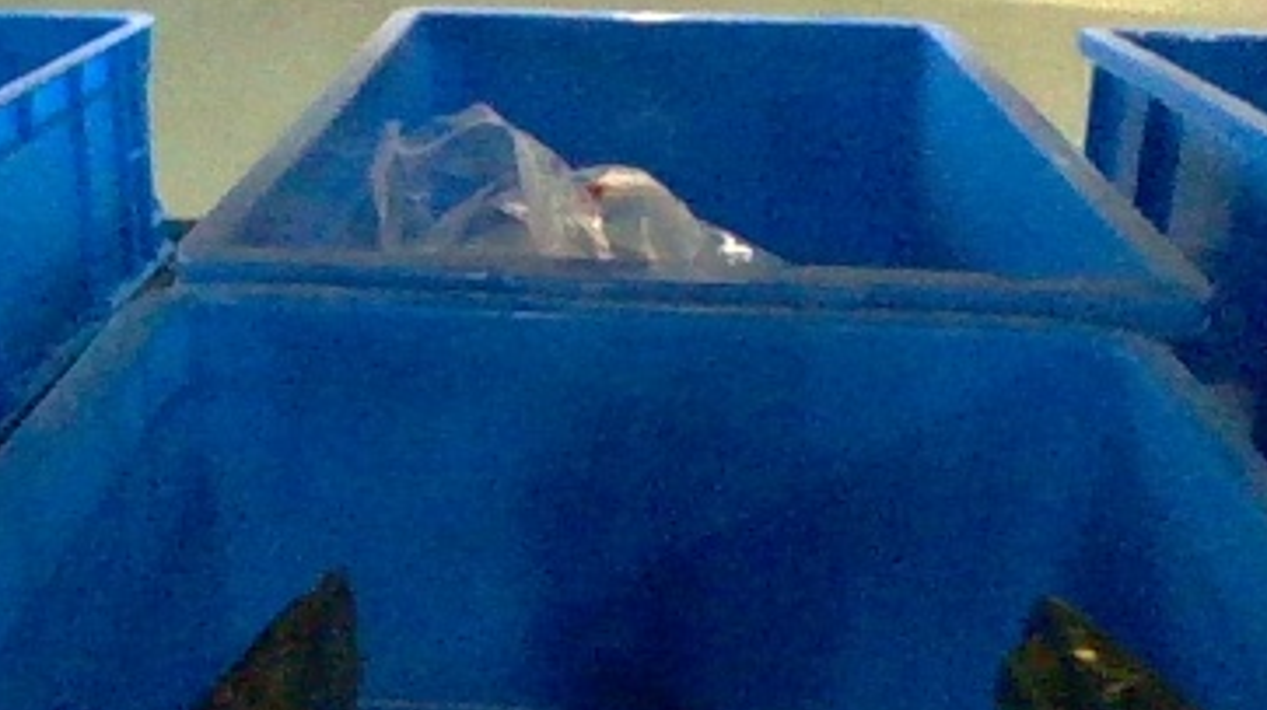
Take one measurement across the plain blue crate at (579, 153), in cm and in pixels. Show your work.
True size ≈ 34.9 cm
Endpoints: (284, 138), (1102, 182)
Size in the image = √((1102 - 284)² + (182 - 138)²) = 819 px
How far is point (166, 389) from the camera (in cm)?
44.5
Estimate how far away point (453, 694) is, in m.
0.508
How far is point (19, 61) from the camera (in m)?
0.943
